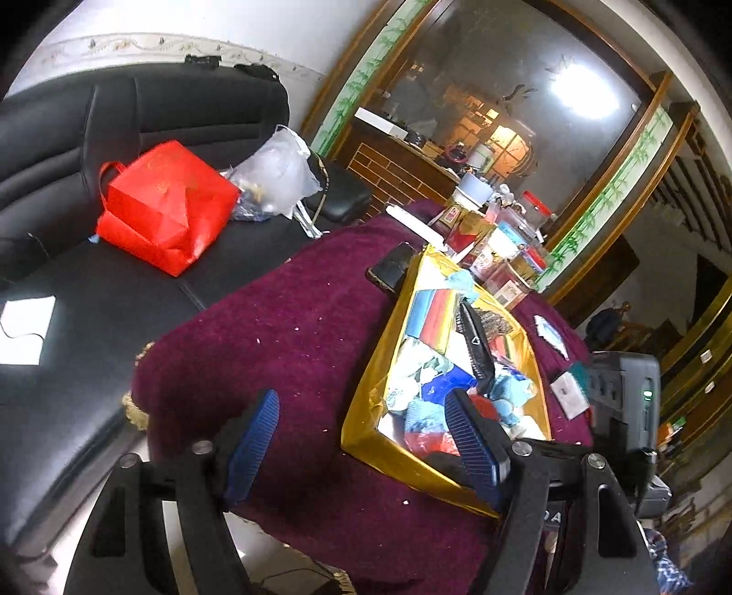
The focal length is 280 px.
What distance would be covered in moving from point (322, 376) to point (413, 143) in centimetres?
150.6

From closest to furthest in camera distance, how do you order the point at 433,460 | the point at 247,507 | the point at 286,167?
the point at 247,507 < the point at 433,460 < the point at 286,167

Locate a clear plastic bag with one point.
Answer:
[279,174]

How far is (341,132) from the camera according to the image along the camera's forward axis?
4.276 ft

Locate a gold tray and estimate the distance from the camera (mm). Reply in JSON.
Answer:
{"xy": [366, 440], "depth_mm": 149}

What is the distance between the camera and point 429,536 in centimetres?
15.2

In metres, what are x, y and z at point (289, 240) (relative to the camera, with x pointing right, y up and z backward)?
(-0.239, 0.247, -0.889)

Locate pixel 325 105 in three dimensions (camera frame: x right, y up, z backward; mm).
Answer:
(-207, 1208, -1278)

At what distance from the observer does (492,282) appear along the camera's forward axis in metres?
0.520

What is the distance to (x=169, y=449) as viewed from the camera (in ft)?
0.443

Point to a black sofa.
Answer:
(92, 256)

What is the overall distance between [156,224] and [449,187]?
1.216 metres

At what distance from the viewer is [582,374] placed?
0.440m

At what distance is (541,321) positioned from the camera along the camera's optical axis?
62.4cm

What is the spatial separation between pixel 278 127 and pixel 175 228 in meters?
0.655

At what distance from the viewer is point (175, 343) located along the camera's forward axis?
16.6 centimetres

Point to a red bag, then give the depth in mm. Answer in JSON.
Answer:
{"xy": [165, 206], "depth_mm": 461}

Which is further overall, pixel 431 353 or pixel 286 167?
pixel 286 167

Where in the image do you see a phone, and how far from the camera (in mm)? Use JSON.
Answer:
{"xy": [394, 268], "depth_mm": 375}

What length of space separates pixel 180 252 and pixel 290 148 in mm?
473

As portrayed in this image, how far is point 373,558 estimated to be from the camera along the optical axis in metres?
0.130

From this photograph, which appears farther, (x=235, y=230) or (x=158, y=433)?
(x=235, y=230)

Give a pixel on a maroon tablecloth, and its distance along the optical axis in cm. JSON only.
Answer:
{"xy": [284, 339], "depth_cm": 21.2}
